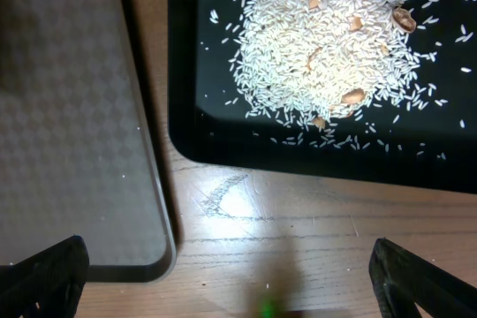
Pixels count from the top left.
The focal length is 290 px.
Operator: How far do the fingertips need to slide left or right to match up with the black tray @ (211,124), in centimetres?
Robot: Something like 1.3 centimetres left.
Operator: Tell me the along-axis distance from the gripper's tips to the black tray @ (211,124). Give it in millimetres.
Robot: 165 millimetres more.
